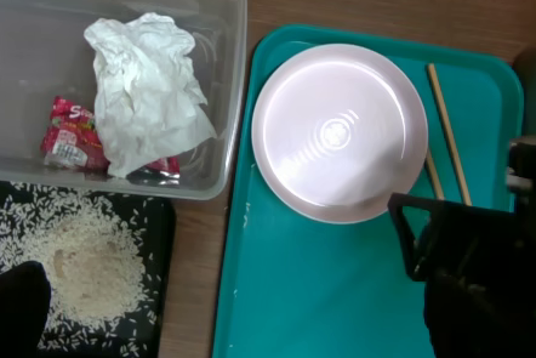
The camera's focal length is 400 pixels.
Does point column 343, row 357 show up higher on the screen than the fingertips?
no
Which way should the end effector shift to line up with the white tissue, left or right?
left
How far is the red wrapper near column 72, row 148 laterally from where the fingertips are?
left by 160 millimeters
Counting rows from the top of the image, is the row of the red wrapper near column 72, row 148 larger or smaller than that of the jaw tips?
smaller
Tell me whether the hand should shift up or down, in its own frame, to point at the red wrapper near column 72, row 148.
down
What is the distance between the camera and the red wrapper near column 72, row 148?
376 millimeters
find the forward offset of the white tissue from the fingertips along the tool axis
275 millimeters
